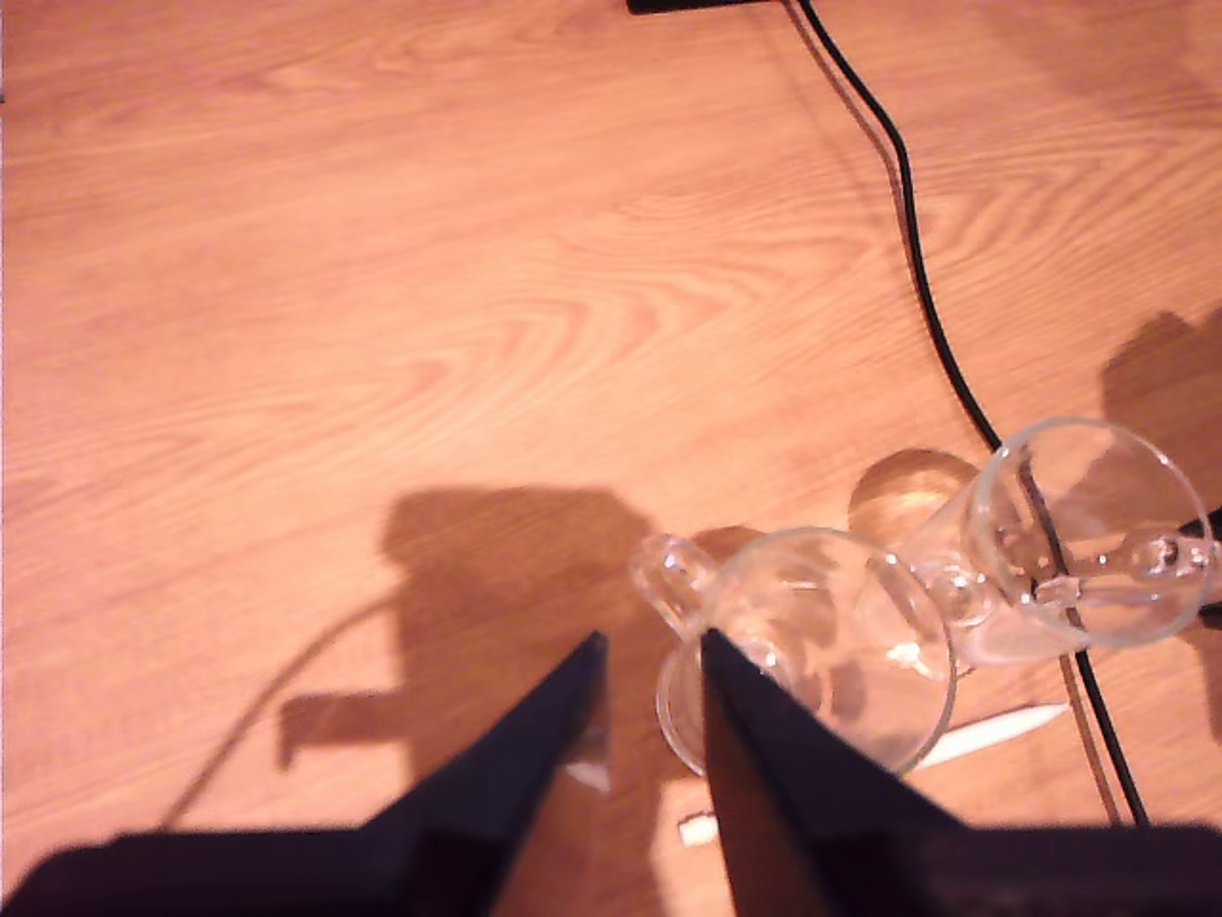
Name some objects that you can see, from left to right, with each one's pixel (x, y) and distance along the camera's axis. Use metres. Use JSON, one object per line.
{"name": "white pen", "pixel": [982, 734], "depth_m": 0.311}
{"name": "black cable", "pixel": [1087, 673], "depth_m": 0.315}

